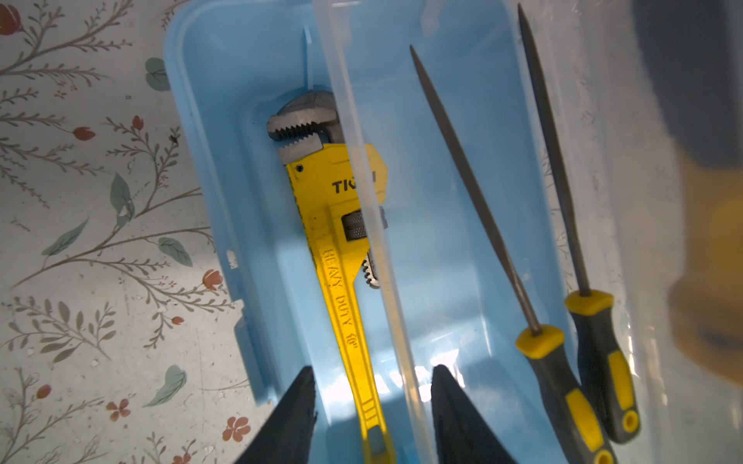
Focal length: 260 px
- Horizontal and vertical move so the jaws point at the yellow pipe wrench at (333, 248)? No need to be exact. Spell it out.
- left twenty-two millimetres, up seven millimetres
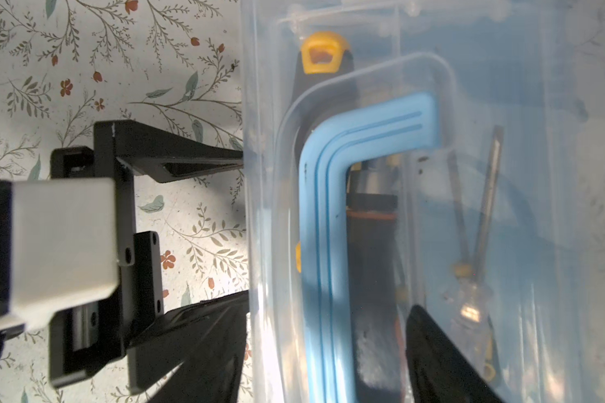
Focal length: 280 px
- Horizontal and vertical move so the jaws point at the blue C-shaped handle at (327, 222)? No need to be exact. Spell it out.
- right one millimetre, up twenty-two millimetres
